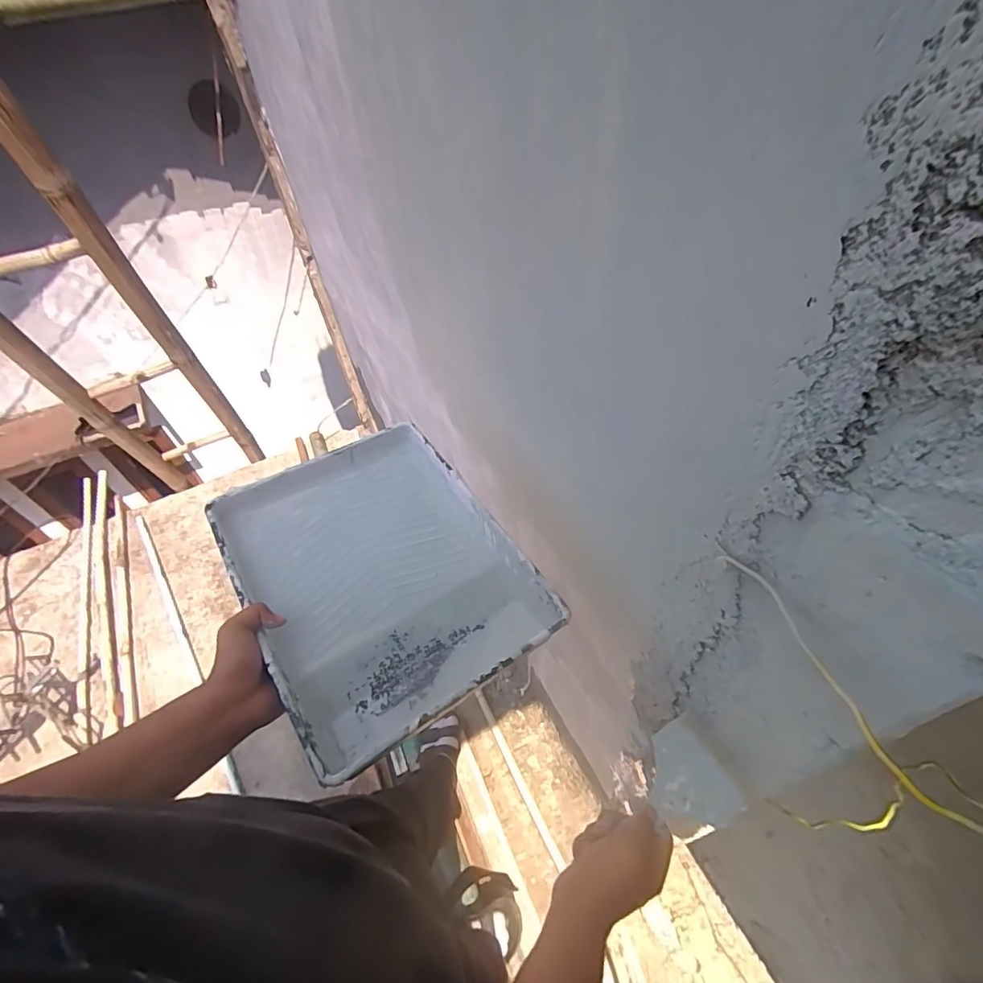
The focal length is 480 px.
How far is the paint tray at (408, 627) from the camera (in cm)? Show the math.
Opposite edges: (264, 478), (436, 721)
Actual size ≈ 35.4 cm
Size in the image = √((436 - 264)² + (721 - 478)²) = 298 px
Depth = focal length · actual size / size in the image = 480 · 35.4 / 298 = 57.0 cm
